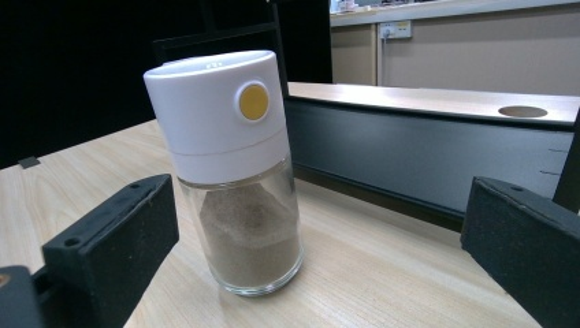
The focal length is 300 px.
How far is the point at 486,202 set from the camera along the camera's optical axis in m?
0.078

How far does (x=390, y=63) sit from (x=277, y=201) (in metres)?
1.463

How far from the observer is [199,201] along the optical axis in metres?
0.165

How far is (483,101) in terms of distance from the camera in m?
0.460

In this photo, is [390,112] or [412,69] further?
[412,69]

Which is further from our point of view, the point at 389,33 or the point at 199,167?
the point at 389,33

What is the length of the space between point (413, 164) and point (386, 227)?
0.096 meters

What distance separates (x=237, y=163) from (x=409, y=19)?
4.625 feet

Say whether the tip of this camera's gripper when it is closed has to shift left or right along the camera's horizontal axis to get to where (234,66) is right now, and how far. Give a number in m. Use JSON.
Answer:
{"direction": "left", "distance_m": 0.033}

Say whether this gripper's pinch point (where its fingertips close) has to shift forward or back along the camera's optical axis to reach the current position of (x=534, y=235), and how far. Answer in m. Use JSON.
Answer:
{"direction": "back", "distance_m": 0.047}

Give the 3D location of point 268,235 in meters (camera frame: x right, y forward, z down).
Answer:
(-0.012, 0.177, 0.043)

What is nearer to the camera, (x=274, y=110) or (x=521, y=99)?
(x=274, y=110)

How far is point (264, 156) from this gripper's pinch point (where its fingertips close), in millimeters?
51

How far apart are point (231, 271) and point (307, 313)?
0.173 ft

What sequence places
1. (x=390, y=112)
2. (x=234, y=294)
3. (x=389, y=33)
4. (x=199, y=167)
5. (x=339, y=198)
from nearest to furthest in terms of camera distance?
(x=199, y=167) < (x=234, y=294) < (x=339, y=198) < (x=390, y=112) < (x=389, y=33)

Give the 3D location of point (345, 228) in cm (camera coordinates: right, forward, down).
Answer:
(4.6, 24.2, 5.3)

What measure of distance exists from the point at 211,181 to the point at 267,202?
0.034 metres

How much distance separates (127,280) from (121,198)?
0.020 metres

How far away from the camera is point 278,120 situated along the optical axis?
16.0 cm

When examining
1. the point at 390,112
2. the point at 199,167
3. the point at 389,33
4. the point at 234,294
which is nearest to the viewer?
the point at 199,167

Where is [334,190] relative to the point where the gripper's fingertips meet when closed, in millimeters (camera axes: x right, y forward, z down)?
(36, 182, 20)

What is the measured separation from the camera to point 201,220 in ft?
0.569

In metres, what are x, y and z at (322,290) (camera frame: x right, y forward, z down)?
(0.021, 0.192, 0.082)

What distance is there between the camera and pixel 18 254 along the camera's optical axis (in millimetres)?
270

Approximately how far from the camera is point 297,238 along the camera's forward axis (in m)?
0.199

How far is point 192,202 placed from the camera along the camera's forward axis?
170 mm

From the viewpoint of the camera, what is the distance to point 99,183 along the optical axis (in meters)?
0.380
